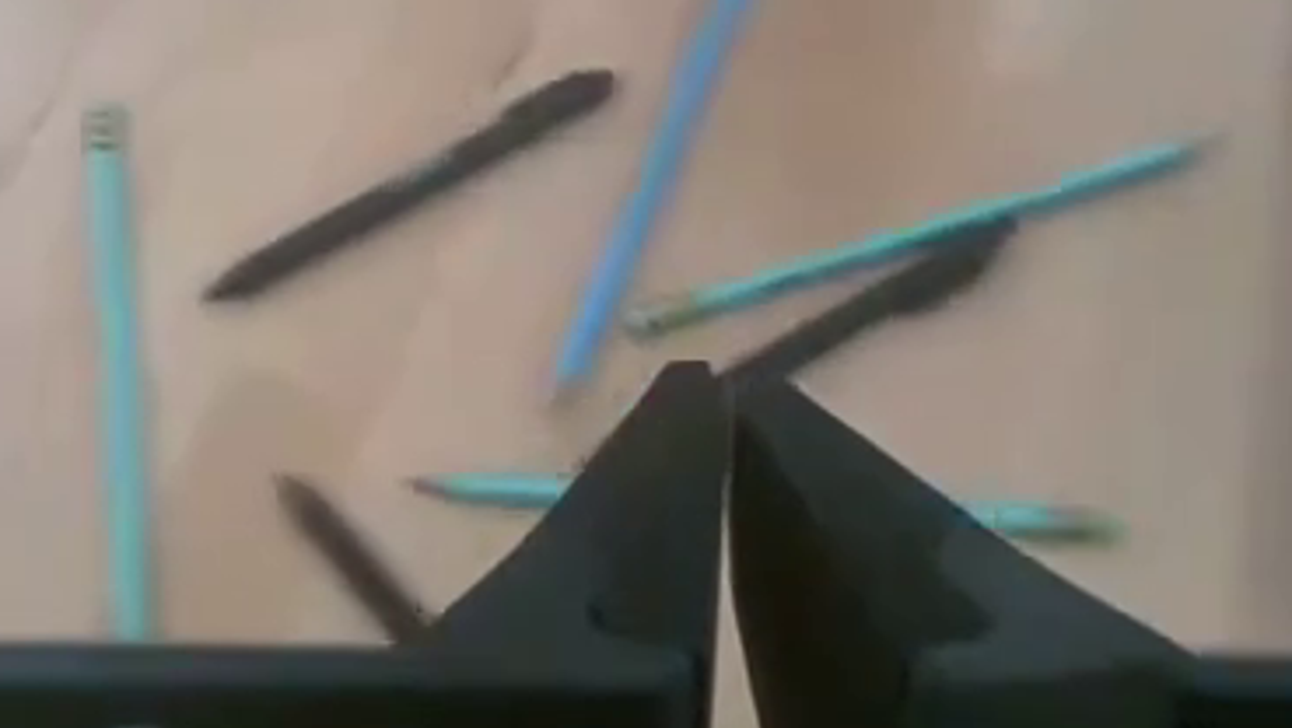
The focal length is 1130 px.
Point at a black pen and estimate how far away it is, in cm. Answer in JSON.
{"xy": [568, 99], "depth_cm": 35.6}
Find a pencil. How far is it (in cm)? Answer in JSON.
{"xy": [719, 33], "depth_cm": 36.9}
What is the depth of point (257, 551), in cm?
30.2
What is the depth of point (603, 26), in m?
0.372
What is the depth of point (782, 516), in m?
0.080
